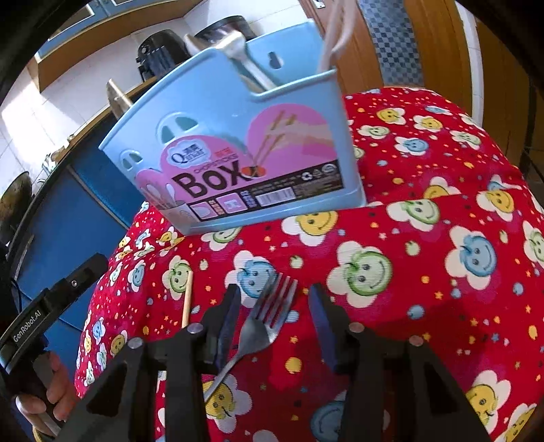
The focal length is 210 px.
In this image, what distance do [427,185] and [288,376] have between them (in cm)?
16.6

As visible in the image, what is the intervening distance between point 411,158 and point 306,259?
5.69 inches

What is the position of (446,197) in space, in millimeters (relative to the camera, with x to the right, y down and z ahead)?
(118, -26, 103)

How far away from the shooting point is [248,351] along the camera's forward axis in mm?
113

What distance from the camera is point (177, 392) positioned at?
4.5 cm

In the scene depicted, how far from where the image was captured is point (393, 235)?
0.110 metres

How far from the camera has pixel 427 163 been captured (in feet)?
0.474

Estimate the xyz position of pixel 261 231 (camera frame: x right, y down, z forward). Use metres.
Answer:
(-0.009, -0.004, 0.156)

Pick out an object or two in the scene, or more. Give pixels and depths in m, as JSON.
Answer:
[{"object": "metal fork", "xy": [268, 316], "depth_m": 0.123}, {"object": "wooden chopstick", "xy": [187, 299], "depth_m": 0.146}]

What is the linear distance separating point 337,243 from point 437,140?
0.567 feet

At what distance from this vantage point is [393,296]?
3.72 inches

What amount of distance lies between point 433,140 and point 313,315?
0.214m

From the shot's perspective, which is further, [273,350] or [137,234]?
[137,234]

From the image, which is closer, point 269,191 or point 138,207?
point 269,191

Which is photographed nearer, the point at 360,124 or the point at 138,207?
the point at 360,124

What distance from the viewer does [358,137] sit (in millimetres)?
207

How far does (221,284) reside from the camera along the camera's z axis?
0.481 feet

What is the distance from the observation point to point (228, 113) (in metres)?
0.096
